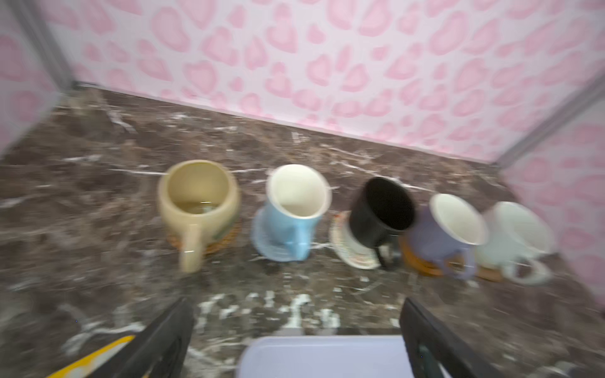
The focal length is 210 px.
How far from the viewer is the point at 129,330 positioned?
247 millimetres

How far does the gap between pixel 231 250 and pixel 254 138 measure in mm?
252

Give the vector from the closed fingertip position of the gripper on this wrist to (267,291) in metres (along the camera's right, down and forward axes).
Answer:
(-0.038, 0.087, 0.210)

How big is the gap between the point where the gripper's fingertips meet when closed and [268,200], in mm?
185

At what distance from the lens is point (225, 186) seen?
0.985 ft

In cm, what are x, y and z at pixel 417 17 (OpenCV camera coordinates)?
(23.9, -31.1, 41.1)

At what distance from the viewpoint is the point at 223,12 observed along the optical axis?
1.323 ft

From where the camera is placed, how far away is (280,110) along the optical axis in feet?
1.804

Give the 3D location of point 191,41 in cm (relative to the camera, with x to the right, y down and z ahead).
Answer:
(-21.2, -28.3, 43.6)

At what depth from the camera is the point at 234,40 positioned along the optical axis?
436mm

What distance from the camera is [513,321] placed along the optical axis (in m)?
0.363

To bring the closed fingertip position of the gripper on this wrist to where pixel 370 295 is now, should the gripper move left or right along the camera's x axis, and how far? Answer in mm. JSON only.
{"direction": "right", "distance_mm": 121}

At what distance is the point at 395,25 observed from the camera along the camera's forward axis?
1.379 ft

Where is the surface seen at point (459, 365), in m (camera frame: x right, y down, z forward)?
(0.048, 0.048, 0.061)

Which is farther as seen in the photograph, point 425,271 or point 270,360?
point 425,271

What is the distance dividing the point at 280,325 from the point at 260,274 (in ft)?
0.225

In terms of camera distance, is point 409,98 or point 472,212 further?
point 409,98

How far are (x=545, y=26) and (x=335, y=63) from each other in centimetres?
41.9

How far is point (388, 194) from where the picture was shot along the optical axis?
35.1 cm

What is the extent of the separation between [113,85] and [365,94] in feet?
1.961

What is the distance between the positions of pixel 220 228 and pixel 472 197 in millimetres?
610

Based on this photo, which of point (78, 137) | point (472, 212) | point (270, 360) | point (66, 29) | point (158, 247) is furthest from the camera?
point (66, 29)

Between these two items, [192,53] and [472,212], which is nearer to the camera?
[472,212]

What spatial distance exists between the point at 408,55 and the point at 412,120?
0.168 m

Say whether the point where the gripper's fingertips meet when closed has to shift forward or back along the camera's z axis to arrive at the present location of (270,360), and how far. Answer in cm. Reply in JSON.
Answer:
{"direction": "forward", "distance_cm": 16.2}

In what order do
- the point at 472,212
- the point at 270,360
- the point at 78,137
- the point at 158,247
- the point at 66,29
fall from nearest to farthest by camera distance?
the point at 270,360, the point at 158,247, the point at 472,212, the point at 78,137, the point at 66,29

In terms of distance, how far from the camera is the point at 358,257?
36.2 cm
